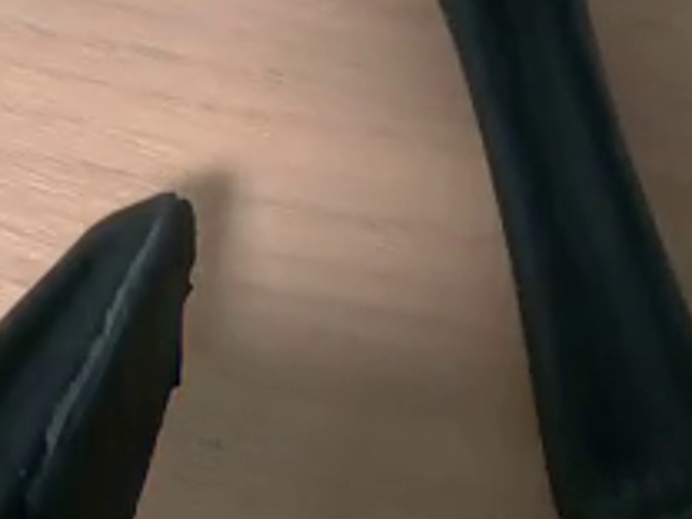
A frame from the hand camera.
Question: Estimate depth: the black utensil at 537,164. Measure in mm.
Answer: 140 millimeters

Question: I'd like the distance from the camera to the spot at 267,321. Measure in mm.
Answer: 151 millimeters

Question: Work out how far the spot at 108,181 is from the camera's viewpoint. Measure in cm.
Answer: 16.1 centimeters

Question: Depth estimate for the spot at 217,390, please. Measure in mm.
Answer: 149 millimeters

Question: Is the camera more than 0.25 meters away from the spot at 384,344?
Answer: no

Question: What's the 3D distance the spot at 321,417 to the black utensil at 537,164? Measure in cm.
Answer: 4.4 centimeters

